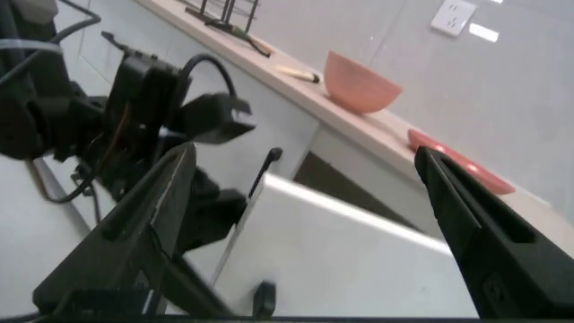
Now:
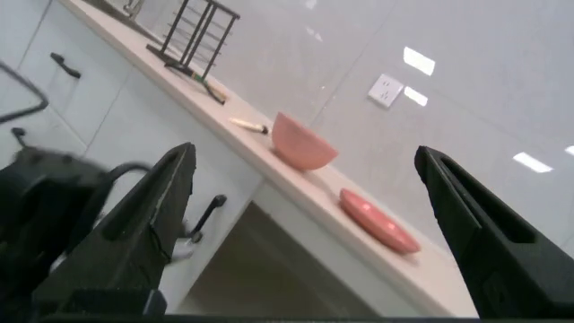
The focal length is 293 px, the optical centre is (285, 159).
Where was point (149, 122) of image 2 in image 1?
[198, 83]
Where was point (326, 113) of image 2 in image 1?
[382, 54]
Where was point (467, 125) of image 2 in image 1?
[567, 40]
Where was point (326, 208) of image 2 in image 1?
[396, 149]
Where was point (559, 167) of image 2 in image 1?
out of view
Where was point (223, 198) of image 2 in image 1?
[279, 151]
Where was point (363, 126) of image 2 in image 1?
[426, 62]
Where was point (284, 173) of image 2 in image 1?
[343, 116]
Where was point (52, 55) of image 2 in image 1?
[103, 33]
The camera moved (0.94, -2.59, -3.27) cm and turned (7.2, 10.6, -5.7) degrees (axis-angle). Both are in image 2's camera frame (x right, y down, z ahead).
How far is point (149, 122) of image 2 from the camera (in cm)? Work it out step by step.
In image 1: (198, 83)
Lens distortion: small
Without the rotation = (198, 83) rotated by (-7.2, -10.6, 5.7) degrees = (145, 106)
Disparity in y = 106 - 122 = -16 px
Pixels from centre = 106 - 159 = -53 px
Depth = (focal length * move down - pixels from centre * move ahead) / disparity = (293 * (-2.59) - (-53) * (-3.27)) / (-16) = (-758.87 - 173.31) / (-16) = -932.18 / (-16) = 58.3 cm
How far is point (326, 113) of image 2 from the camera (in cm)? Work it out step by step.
In image 1: (382, 54)
Lens distortion: small
Without the rotation = (382, 54) rotated by (-7.2, -10.6, 5.7) degrees = (330, 104)
Disparity in y = 104 - 113 = -9 px, too small to triangulate
Depth ≈ 104.5 cm
